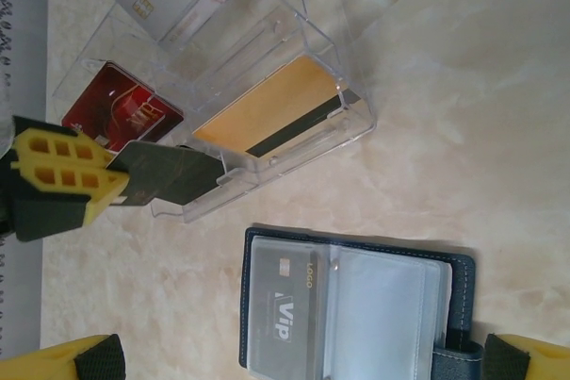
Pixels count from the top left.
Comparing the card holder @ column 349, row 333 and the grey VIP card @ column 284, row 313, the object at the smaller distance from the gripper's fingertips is the card holder.
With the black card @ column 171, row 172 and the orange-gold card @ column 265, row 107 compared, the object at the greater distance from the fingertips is the black card.
